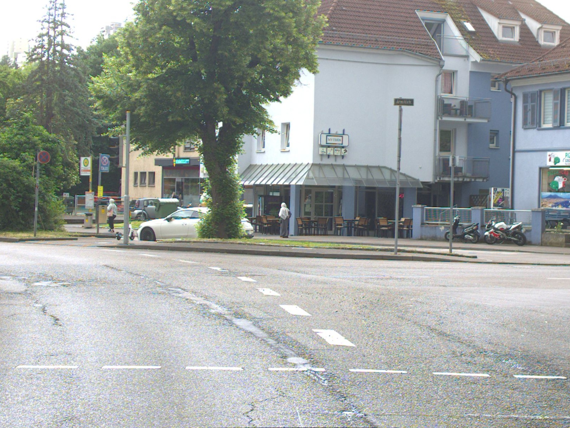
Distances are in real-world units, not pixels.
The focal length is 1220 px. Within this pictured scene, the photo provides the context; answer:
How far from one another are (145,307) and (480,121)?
44553mm

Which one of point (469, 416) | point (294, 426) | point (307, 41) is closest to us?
point (294, 426)

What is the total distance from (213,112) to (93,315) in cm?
2396

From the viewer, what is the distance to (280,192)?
67.1 metres

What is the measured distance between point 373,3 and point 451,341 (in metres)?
48.2

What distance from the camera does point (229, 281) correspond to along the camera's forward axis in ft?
70.1

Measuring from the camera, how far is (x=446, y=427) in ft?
26.6

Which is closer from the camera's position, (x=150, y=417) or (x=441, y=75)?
(x=150, y=417)

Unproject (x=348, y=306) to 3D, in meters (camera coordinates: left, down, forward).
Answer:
(-0.89, 1.28, 17.06)

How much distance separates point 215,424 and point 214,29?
2612 cm

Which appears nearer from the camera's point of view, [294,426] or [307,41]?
[294,426]

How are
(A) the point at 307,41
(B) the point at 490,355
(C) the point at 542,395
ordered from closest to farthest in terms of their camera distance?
(C) the point at 542,395, (B) the point at 490,355, (A) the point at 307,41

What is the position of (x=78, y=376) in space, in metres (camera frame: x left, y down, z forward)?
(1.68, 1.31, 9.98)

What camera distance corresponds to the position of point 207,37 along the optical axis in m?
39.6

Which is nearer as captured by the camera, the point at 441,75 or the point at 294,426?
the point at 294,426

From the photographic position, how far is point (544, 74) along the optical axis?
2070 inches

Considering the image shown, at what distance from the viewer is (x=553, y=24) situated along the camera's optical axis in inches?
2473

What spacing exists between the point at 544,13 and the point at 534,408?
57751 millimetres

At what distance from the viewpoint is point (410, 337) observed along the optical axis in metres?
13.5

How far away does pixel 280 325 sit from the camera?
14166 millimetres

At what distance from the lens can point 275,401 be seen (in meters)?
8.91

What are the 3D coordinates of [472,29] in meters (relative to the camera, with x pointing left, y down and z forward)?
(-9.43, -9.19, 61.19)

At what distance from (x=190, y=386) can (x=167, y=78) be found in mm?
29780
